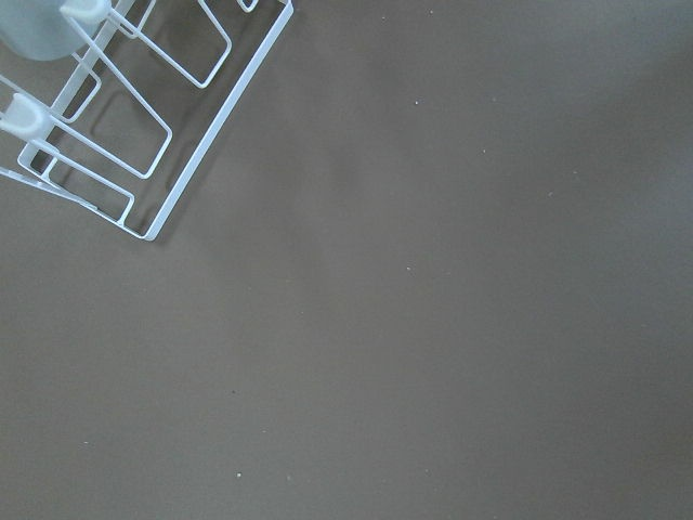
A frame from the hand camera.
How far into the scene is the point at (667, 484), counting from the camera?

35.5 cm

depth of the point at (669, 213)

37.3 cm

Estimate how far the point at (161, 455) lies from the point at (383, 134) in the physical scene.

30.0 cm

